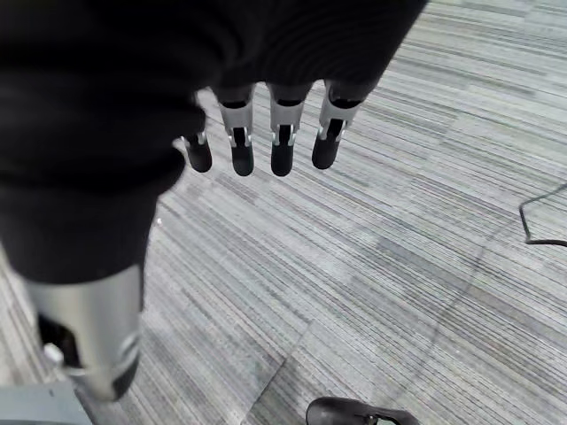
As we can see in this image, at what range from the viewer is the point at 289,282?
56.5cm

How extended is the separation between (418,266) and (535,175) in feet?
1.017

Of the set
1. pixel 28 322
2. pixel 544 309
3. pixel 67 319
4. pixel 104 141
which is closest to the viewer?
pixel 104 141

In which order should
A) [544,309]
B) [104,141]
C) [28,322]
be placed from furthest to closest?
[28,322], [544,309], [104,141]

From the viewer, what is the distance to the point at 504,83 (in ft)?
2.214

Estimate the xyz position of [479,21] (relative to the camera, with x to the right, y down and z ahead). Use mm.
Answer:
(577, -591, 785)

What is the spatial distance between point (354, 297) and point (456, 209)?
0.274 metres

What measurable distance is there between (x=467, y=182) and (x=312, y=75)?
62.8 centimetres

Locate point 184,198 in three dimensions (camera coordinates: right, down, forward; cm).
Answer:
(-24.8, -8.0, 74.4)

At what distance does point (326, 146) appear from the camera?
16.2 cm

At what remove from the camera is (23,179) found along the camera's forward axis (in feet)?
0.209

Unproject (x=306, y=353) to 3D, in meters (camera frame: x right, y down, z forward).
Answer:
(0.054, 0.227, 0.502)

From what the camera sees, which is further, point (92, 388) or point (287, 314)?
point (287, 314)

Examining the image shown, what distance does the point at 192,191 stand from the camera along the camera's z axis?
0.749 meters

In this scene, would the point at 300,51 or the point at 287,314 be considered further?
the point at 287,314

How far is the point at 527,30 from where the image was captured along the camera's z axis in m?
0.730

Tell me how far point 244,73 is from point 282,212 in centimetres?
56.2

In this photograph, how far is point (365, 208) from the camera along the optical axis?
59.9cm

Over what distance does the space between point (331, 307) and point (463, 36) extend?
2.760 ft

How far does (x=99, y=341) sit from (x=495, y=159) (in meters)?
0.745

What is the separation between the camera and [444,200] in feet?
1.877

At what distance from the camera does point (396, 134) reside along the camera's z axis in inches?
26.53

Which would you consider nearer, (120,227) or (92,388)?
(120,227)
